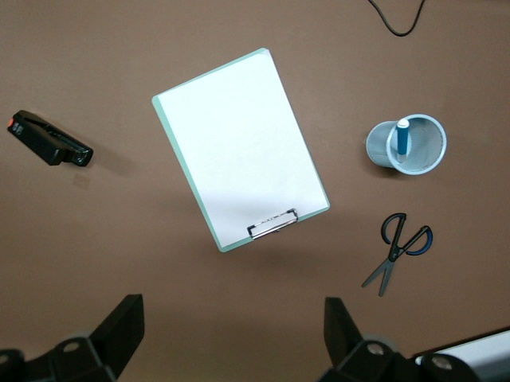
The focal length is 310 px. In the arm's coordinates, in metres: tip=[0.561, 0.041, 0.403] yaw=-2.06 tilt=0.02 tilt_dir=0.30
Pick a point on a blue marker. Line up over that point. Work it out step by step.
Blue marker: at (402, 137)
Going straight down, the gripper lands at: (252, 203)
Error right in the image: about 0.229 m
Error up in the image: about 0.111 m
Image right, in the arm's axes = (cos(yaw), sin(yaw)) = (cos(-2.06), sin(-2.06)) = (-0.470, -0.883)
Image up, in the arm's axes = (-sin(yaw), cos(yaw)) = (0.883, -0.470)
Move = error right * image right + error up * image up = 0.229 * (-0.470, -0.883) + 0.111 * (0.883, -0.470) = (-0.010, -0.254) m
Target = tip + move = (0.561, 0.041) + (-0.010, -0.254) = (0.551, -0.213) m
Distance to move = sqrt((-0.010)^2 + (-0.254)^2) = 0.254 m
Lined up before moving (within 0.02 m)? 0.254 >= 0.02, so no
